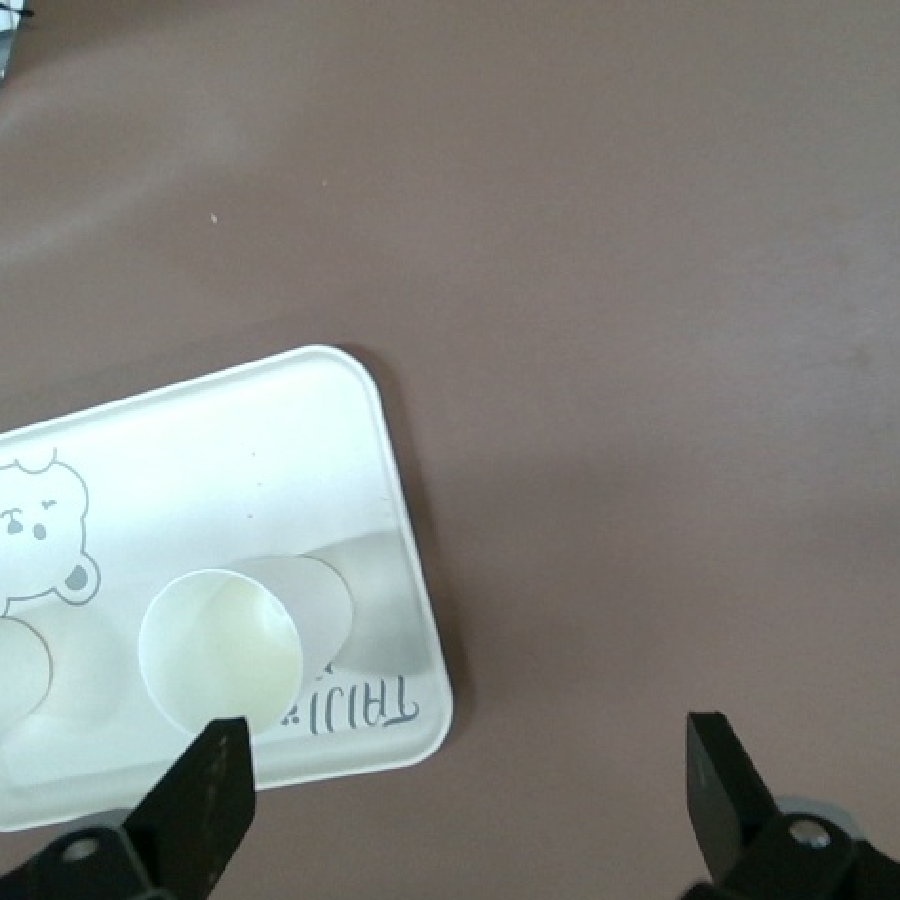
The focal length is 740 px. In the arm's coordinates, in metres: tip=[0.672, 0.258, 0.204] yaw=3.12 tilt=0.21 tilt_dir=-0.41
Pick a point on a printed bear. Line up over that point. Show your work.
Printed bear: at (12, 531)
Going straight down, the gripper lands at: (573, 563)
Offset right in the image ≈ -0.323 m
Offset up in the image ≈ 0.012 m
Image right, in the arm's axes = (cos(yaw), sin(yaw)) = (cos(3.12), sin(3.12)) = (-1.000, 0.022)
Image up, in the arm's axes = (-sin(yaw), cos(yaw)) = (-0.022, -1.000)
Move = offset right × image right + offset up × image up = -0.323 × (-1.000, 0.022) + 0.012 × (-0.022, -1.000) = (0.323, -0.019) m
New position = tip + move = (0.672, 0.258) + (0.323, -0.019) = (0.995, 0.239) m
Distance to move = √(0.323² + (-0.019)²) = 0.324 m
Lined up before moving (within 0.02 m)? 0.324 ≥ 0.02, so no
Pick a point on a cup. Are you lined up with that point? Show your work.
Cup: at (233, 638)
Going straight down, the gripper lands at: (573, 563)
Offset right in the image ≈ -0.183 m
Offset up in the image ≈ -0.043 m
Image right, in the arm's axes = (cos(yaw), sin(yaw)) = (cos(3.12), sin(3.12)) = (-1.000, 0.022)
Image up, in the arm's axes = (-sin(yaw), cos(yaw)) = (-0.022, -1.000)
Move = offset right × image right + offset up × image up = -0.183 × (-1.000, 0.022) + (-0.043) × (-0.022, -1.000) = (0.184, 0.039) m
New position = tip + move = (0.672, 0.258) + (0.184, 0.039) = (0.856, 0.297) m
Distance to move = √(0.184² + 0.039²) = 0.188 m
Lined up (within 0.02 m)? 0.188 ≥ 0.02, so no
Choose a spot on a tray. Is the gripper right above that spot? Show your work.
Tray: at (261, 457)
Going straight down, the gripper lands at: (573, 563)
Offset right in the image ≈ -0.165 m
Offset up in the image ≈ 0.054 m
Image right, in the arm's axes = (cos(yaw), sin(yaw)) = (cos(3.12), sin(3.12)) = (-1.000, 0.022)
Image up, in the arm's axes = (-sin(yaw), cos(yaw)) = (-0.022, -1.000)
Move = offset right × image right + offset up × image up = -0.165 × (-1.000, 0.022) + 0.054 × (-0.022, -1.000) = (0.164, -0.058) m
New position = tip + move = (0.672, 0.258) + (0.164, -0.058) = (0.836, 0.200) m
Distance to move = √(0.164² + (-0.058)²) = 0.174 m
Lined up (within 0.02 m)? 0.174 ≥ 0.02, so no
